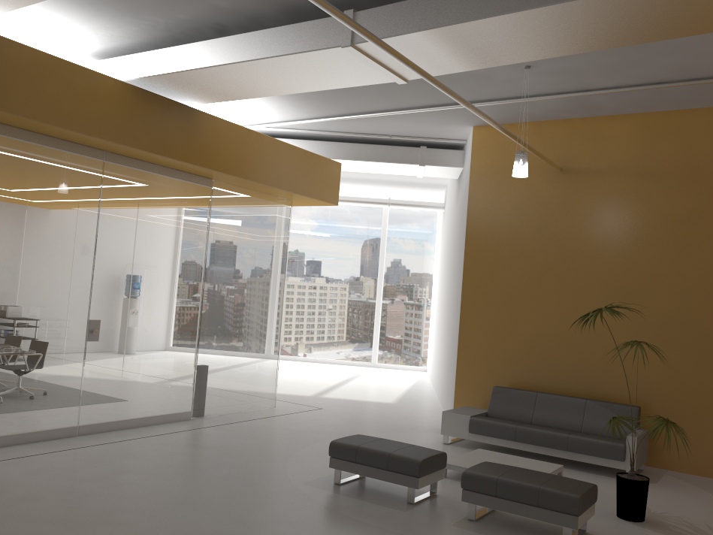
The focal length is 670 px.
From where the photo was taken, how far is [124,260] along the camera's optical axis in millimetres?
8076

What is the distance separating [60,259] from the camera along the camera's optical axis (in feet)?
24.2

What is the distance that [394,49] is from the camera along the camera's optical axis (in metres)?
5.32

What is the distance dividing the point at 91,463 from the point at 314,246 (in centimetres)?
1192

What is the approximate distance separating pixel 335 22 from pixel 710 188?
16.9ft

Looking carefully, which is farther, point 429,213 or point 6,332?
point 429,213

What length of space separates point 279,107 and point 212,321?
10.6ft

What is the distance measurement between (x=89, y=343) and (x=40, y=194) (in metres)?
1.76

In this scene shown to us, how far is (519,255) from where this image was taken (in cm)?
938

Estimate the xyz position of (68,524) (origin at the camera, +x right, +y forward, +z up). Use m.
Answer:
(-2.09, 4.89, -1.87)

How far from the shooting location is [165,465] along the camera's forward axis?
6.67 metres

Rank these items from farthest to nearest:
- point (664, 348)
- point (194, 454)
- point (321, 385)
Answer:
point (321, 385), point (664, 348), point (194, 454)

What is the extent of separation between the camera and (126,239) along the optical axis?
8.09 m

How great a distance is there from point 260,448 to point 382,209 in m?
11.2

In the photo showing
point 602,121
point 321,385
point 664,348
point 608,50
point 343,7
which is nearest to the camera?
point 343,7

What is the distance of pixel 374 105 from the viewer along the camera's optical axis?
9281 mm

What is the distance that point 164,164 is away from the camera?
8.39 meters

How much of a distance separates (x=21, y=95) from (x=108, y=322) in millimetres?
2756

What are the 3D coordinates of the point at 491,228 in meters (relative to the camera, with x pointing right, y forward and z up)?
(1.96, 9.64, 0.57)

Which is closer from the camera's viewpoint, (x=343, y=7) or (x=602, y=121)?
(x=343, y=7)

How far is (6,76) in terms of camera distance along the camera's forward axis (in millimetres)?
6307

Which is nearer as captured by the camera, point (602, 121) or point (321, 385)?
point (602, 121)

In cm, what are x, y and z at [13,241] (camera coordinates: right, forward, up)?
(-354, 695, 27)
